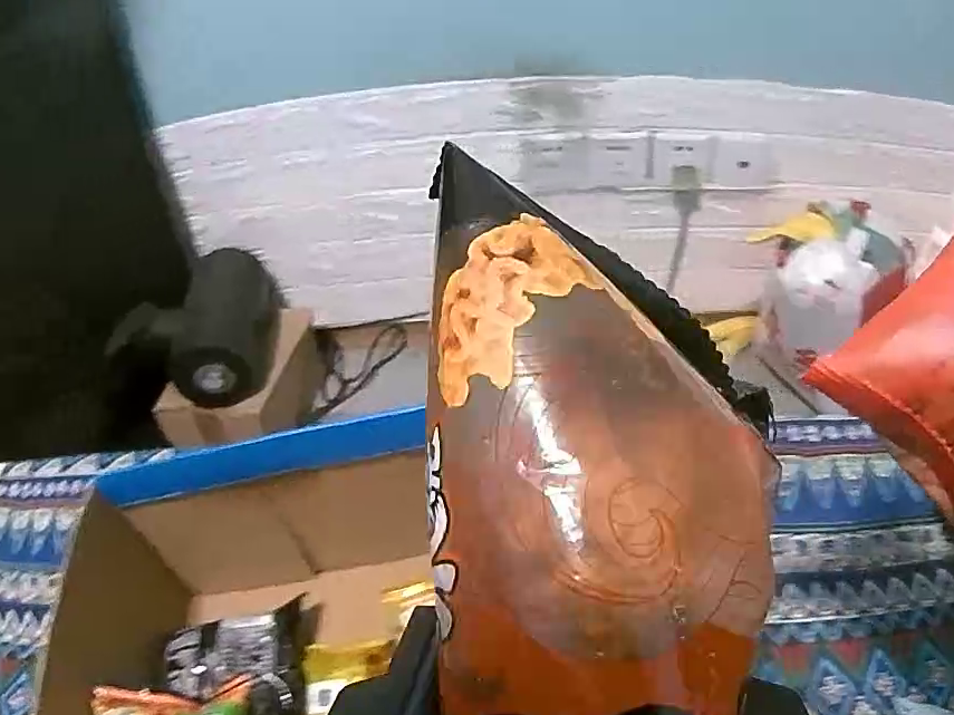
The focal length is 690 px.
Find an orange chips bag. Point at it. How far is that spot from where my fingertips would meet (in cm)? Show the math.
Where the fingertips would meet: at (561, 625), depth ≈ 13.1 cm
Orange chips bag: at (596, 486), depth ≈ 8.8 cm
Forward = object depth - fingertip depth = 8.8 - 13.1 = -4.3 cm
Right of the fingertips ≈ 0.5 cm
Down from the fingertips ≈ -3.0 cm
Straight-line distance = √(forward² + right² + down²) = √((-4.3)² + 0.5² + (-3.0)²) = 5.3 cm
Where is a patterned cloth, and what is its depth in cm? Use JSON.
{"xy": [880, 612], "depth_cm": 35.9}
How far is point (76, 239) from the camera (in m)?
0.616
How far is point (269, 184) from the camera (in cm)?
84.3
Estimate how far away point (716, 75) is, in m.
0.762
